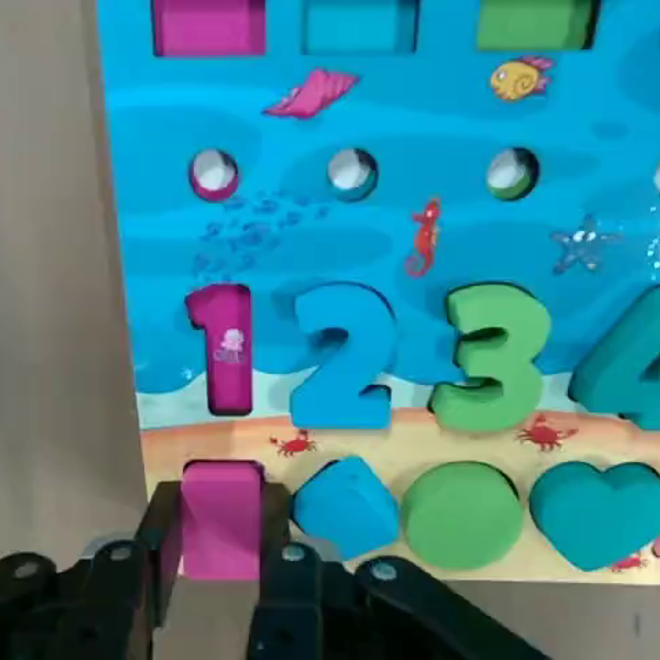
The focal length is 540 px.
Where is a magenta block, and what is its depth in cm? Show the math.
Pixel: (191, 28)
Edges: (154, 28), (264, 28)
Span in pixels = 264 - 154 = 110 px
Physical span ≈ 2.4 cm
Distance = focal length · physical span / span in pixels = 540 · 2.4 / 110 = 11.8 cm
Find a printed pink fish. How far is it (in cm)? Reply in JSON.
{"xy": [323, 85], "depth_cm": 11.8}
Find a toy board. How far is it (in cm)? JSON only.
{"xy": [403, 219], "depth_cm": 12.9}
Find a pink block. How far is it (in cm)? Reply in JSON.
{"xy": [219, 488], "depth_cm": 14.7}
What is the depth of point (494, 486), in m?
0.15
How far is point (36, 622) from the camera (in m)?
0.10
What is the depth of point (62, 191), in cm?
13.4
